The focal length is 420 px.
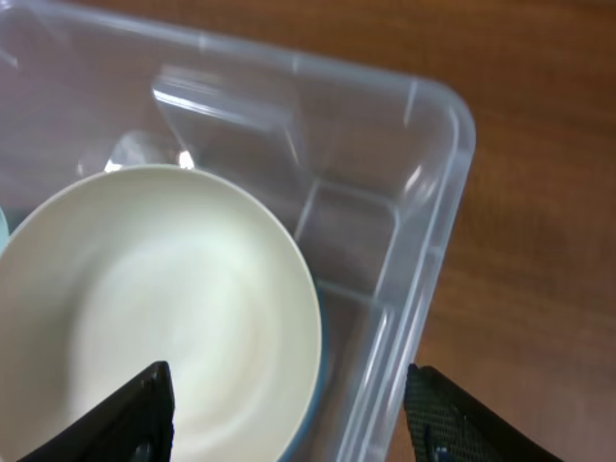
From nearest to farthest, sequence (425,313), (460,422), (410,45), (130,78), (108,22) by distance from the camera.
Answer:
(460,422)
(425,313)
(108,22)
(130,78)
(410,45)

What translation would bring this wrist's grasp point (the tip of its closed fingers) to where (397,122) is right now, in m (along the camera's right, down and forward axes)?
(0.048, -0.090, 0.119)

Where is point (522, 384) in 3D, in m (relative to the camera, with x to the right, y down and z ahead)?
(0.142, 0.102, 0.277)

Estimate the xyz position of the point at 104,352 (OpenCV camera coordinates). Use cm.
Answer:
(-14.2, 8.4, 28.6)

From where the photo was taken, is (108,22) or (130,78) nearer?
(108,22)

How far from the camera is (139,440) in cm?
7.4

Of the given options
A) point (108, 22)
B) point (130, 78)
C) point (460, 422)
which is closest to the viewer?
point (460, 422)

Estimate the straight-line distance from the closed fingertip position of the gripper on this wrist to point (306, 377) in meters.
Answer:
0.133

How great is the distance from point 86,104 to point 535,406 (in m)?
0.428

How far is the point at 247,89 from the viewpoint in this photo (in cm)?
22.9

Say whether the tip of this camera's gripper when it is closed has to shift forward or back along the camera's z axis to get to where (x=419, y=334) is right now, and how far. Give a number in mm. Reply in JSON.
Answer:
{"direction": "forward", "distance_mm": 75}

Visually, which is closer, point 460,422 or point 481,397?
point 460,422

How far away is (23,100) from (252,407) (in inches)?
9.41

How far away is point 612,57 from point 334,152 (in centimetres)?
24.2

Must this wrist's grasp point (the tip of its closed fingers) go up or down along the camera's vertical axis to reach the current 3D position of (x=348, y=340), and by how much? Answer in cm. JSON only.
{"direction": "down", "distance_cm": 4.3}

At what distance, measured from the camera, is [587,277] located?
288mm

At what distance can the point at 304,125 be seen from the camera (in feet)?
0.812

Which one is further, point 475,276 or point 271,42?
point 271,42

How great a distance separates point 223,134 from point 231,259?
0.083 meters

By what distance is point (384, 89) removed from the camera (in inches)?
7.67

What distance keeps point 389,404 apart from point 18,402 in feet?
0.729

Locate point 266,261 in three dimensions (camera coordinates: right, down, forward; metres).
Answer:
(-0.026, 0.019, 0.260)

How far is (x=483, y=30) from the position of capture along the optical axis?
0.342m

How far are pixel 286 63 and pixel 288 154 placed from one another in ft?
0.271

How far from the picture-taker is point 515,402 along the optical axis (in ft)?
0.901

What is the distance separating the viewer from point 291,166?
1.025 feet

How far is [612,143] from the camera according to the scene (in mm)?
309
